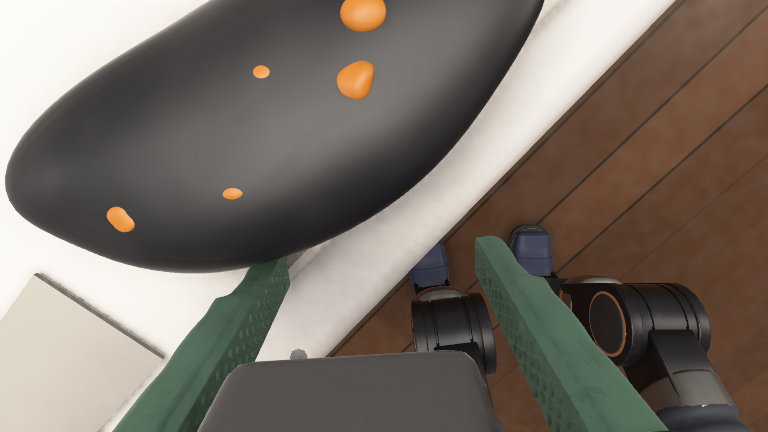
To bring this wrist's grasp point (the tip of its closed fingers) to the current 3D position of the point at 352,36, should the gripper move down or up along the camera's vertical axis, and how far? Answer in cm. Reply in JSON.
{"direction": "up", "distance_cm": 7.1}

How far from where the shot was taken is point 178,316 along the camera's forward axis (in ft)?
0.591

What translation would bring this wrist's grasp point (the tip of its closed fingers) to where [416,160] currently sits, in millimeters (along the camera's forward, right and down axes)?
(-45, 12, -37)

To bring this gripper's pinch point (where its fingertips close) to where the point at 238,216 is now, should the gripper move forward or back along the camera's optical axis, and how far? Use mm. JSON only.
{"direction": "back", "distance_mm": 42}

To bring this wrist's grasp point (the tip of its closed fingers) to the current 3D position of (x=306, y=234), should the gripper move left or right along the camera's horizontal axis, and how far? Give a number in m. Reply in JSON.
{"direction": "left", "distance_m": 0.025}

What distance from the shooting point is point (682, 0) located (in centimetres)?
80.5

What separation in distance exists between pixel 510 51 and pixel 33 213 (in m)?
0.168

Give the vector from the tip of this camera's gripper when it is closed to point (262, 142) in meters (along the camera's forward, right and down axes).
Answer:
(-0.050, -0.036, -0.042)

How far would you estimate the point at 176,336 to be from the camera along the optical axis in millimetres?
184

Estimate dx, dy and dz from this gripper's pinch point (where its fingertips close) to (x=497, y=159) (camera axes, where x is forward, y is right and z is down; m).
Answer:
(0.002, 0.051, -0.044)

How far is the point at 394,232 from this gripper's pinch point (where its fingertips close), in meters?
0.018

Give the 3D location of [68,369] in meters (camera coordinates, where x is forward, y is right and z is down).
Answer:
(0.186, -0.152, 0.074)

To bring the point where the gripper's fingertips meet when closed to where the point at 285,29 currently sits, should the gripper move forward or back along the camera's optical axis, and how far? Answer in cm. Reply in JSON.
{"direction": "back", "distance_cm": 5.4}

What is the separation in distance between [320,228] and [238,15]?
6.9cm

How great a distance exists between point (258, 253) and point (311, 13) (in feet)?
0.258

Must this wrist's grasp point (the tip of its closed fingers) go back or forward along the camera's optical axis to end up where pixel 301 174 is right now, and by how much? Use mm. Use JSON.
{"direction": "back", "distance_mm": 47}

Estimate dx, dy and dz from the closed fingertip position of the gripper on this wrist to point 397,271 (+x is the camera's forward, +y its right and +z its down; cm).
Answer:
(2.0, 0.8, 0.7)

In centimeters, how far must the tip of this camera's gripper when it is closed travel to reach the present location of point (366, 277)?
2.3

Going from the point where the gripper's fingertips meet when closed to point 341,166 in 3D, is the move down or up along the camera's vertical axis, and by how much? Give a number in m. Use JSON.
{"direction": "up", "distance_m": 0.035}

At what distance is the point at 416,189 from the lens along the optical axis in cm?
17.3
